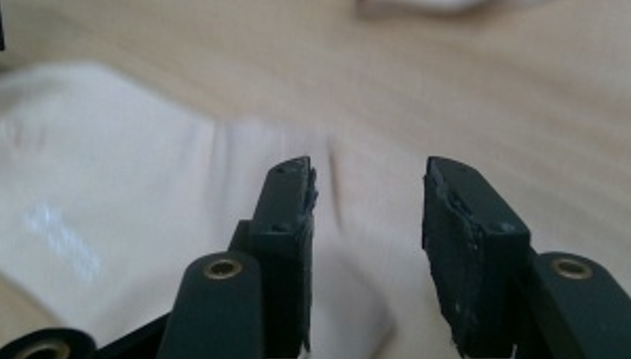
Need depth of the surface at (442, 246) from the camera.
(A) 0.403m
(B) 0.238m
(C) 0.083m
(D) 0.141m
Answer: C
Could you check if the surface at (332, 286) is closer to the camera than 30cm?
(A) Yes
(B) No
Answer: A
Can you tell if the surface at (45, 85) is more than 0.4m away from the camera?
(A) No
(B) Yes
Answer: A
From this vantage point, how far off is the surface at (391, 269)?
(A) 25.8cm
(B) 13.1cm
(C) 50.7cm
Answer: B
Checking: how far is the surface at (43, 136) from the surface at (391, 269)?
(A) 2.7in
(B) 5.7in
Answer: B
